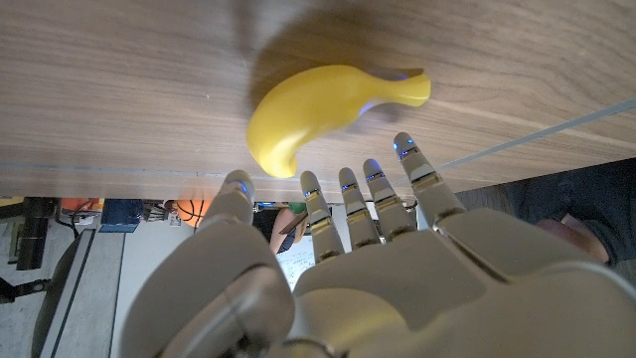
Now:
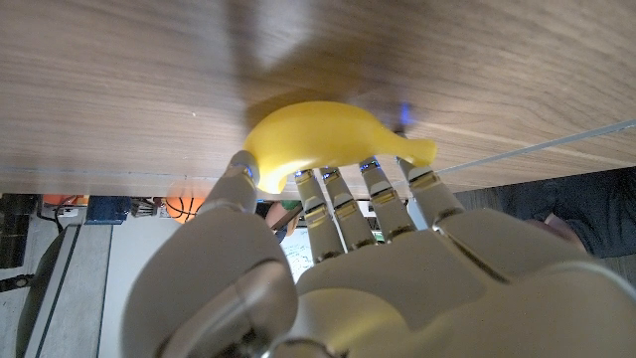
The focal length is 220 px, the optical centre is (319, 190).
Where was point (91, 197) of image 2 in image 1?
[106, 201]
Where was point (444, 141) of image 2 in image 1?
[456, 124]
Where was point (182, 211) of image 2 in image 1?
[193, 214]
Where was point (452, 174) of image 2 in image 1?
[463, 167]
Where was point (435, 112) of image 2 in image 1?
[447, 88]
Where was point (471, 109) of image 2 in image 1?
[484, 83]
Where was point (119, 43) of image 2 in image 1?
[140, 12]
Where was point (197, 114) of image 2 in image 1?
[210, 96]
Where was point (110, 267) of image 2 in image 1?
[122, 275]
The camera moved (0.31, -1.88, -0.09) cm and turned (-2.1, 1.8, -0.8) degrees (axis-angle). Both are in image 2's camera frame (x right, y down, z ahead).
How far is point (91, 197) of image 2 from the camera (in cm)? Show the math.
Same point in image 1: (106, 201)
Lens distortion: small
Corrected for the turn = (106, 201) rotated by (2.1, -1.8, 0.8) degrees = (92, 190)
Shift in y = 190 - 197 = -7 px, too small to triangulate
Depth ≈ 58.6 cm
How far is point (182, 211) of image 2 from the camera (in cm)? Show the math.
Same point in image 1: (193, 214)
Lens distortion: small
Corrected for the turn = (193, 214) rotated by (2.1, -1.8, 0.8) degrees = (184, 204)
Shift in y = 204 - 211 = -7 px, too small to triangulate
Depth ≈ 55.6 cm
